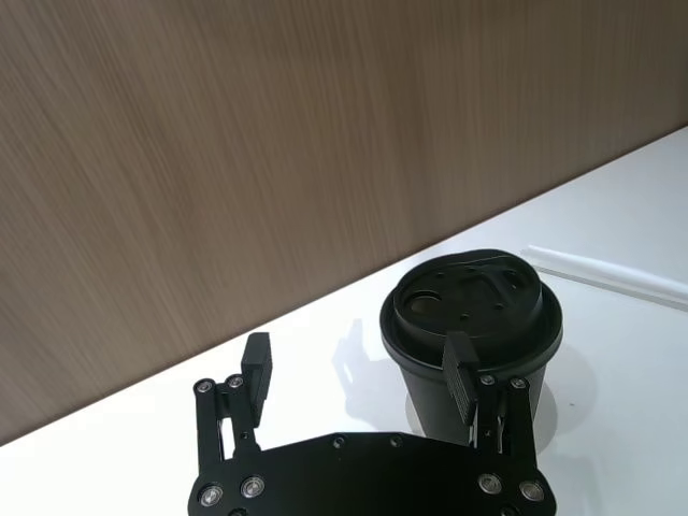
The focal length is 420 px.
From where this photo was taken, how far away is the spot at pixel (341, 140), in cm?
Answer:
37.2
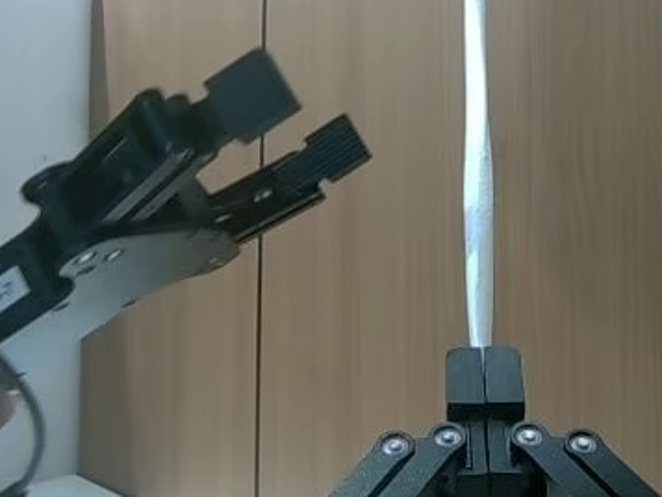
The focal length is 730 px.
From where this photo was taken, how far away is the spot at pixel (599, 323), in cm?
Answer:
43.0
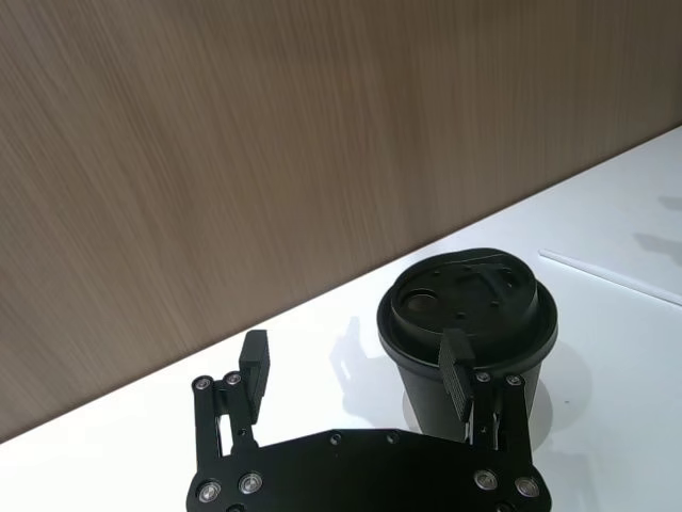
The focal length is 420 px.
From where this photo was taken, how far away is the spot at pixel (156, 491), in cm?
Answer:
27.5
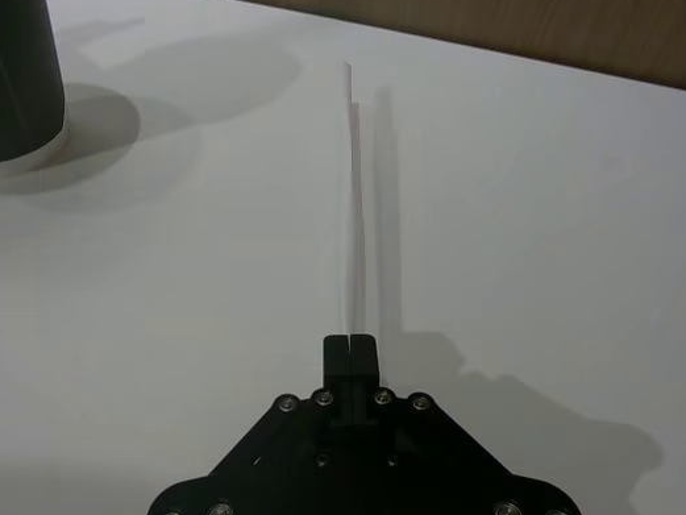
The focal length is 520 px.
From where this photo was taken, how far away is the spot at pixel (102, 486), in cm?
Answer:
16.1
